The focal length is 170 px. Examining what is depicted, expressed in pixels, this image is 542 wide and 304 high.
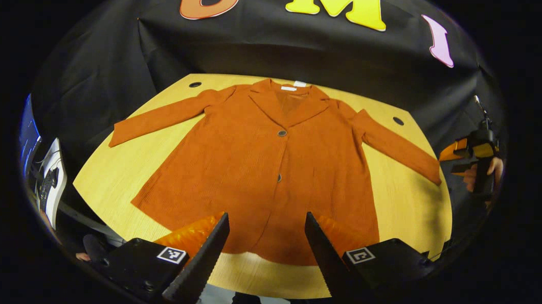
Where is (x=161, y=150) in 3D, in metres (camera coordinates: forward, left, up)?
(0.328, 0.262, 0.004)

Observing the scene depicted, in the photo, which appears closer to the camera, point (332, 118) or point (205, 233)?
point (205, 233)

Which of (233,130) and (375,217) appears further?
(233,130)

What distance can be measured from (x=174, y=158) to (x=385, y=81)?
0.76 m

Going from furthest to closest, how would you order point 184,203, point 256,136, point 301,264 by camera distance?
1. point 256,136
2. point 184,203
3. point 301,264

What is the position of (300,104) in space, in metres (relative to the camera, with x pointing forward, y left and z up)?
(0.477, -0.090, 0.166)

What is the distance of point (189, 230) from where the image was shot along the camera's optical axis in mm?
101

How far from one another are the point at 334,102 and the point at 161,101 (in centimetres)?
62.5

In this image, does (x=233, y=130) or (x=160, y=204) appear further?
(x=233, y=130)

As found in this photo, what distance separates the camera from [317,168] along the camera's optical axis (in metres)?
0.32

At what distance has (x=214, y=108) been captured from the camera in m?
0.44

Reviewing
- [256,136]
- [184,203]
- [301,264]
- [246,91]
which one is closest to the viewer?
[301,264]

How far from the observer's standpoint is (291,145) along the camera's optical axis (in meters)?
0.35

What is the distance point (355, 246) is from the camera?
3.14 inches

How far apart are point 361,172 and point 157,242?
1.179 ft

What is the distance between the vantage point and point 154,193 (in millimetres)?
248

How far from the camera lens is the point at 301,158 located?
0.33m

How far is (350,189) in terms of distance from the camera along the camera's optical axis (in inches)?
11.13

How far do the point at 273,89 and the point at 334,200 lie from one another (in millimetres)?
453

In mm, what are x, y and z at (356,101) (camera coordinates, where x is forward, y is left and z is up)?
(532, -325, 217)

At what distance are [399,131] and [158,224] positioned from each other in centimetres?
71.0

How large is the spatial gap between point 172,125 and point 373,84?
0.72 m

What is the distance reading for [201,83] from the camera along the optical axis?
59.0 centimetres
